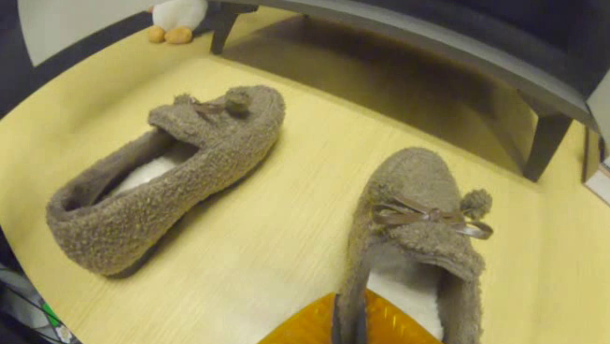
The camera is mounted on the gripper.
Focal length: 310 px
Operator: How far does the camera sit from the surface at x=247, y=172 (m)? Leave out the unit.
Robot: 0.226
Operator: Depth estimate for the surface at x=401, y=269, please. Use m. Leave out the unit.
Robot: 0.158
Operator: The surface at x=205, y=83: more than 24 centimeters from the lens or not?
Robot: Yes.
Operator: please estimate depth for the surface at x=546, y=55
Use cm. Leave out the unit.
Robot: 24.5
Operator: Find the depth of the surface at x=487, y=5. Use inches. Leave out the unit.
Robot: 12.7
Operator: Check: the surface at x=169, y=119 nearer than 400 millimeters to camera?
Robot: Yes.
